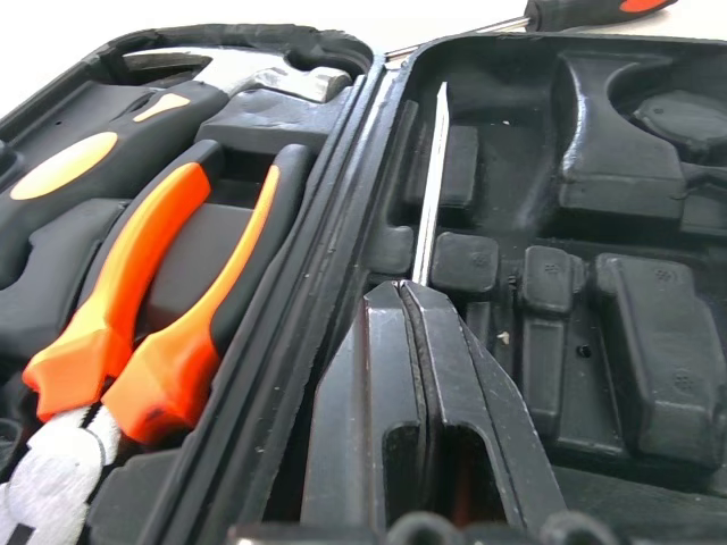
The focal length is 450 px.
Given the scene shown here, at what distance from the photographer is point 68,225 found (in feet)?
0.435

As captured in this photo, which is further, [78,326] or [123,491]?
[78,326]

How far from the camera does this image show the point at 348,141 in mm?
144

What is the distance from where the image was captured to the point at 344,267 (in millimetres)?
110

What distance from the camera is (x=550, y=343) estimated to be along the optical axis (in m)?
0.102

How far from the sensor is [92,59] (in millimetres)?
195

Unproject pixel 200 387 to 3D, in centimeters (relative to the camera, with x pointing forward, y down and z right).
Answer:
(9.9, 2.5, -3.6)

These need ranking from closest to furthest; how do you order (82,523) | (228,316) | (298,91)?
1. (82,523)
2. (228,316)
3. (298,91)

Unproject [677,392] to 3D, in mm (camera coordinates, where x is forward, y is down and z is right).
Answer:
(90, 24, 65)

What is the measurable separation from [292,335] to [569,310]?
0.065 meters

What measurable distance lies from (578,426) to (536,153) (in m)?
0.096

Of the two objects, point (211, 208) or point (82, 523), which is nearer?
point (82, 523)

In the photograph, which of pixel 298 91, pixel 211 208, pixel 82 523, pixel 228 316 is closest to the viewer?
pixel 82 523

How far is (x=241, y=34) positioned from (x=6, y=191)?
123 millimetres

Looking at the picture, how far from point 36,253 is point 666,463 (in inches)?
6.50

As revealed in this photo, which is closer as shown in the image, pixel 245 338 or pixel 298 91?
pixel 245 338

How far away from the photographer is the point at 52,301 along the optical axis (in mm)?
116

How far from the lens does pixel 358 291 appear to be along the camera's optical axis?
11.3 cm

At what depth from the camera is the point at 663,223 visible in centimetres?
12.5

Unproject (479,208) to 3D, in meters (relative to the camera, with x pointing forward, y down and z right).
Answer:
(0.140, -0.021, 0.037)

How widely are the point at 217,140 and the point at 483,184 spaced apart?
95mm

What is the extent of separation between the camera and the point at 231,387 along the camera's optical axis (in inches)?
3.57

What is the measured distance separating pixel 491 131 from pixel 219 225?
0.104 m
